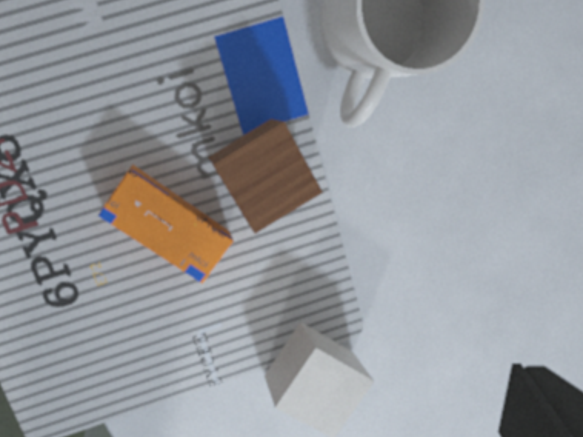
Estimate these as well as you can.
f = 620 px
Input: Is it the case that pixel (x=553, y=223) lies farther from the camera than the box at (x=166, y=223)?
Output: yes
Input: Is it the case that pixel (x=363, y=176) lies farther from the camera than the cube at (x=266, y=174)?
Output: yes
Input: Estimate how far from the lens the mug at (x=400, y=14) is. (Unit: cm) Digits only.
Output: 43.9
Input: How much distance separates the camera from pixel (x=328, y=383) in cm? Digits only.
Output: 42.7
